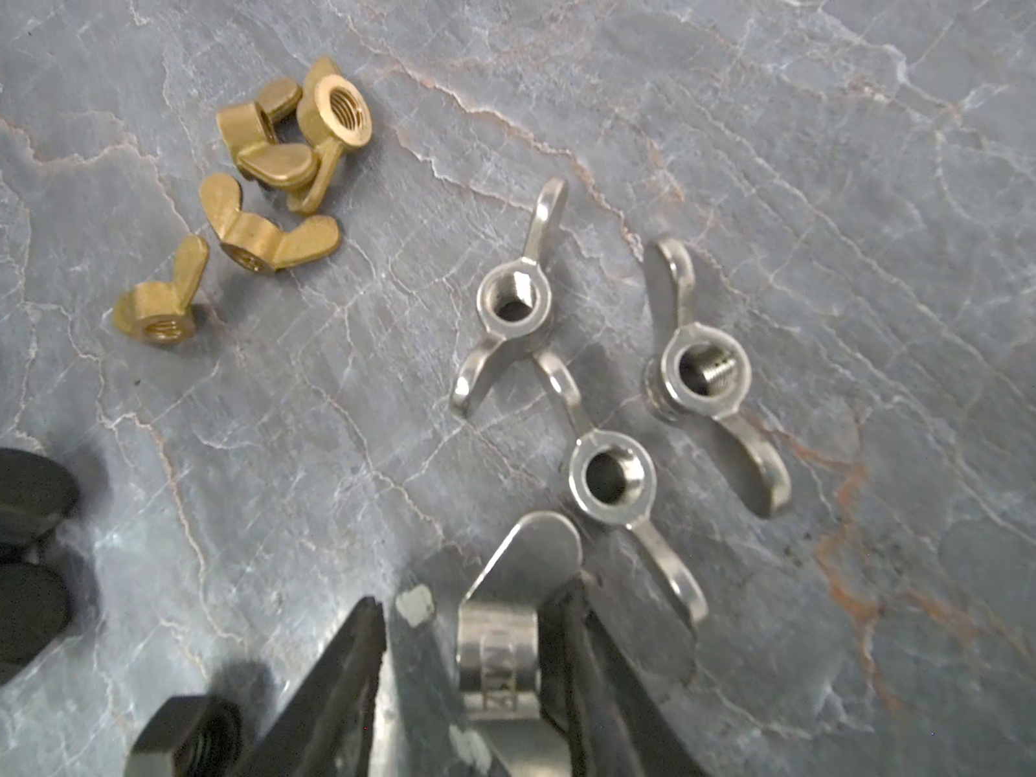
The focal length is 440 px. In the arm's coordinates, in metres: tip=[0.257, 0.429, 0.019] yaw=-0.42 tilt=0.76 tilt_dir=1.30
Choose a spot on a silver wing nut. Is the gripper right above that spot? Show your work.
Silver wing nut: at (494, 654)
Going straight down, the gripper lands at: (462, 628)
Offset right in the image ≈ 0.008 m
Offset up in the image ≈ -0.001 m
Image right, in the arm's axes = (cos(yaw), sin(yaw)) = (cos(-0.42), sin(-0.42)) = (0.913, -0.408)
Image up, in the arm's axes = (-sin(yaw), cos(yaw)) = (0.408, 0.913)
Move = offset right · image right + offset up · image up = 0.008 · (0.913, -0.408) + (-0.001) · (0.408, 0.913) = (0.007, -0.004) m
Goal = tip + move = (0.257, 0.429) + (0.007, -0.004) = (0.264, 0.425) m
Length of the move = √(0.007² + (-0.004)²) = 0.008 m
Lined up (within 0.02 m)? 0.008 < 0.02, so yes
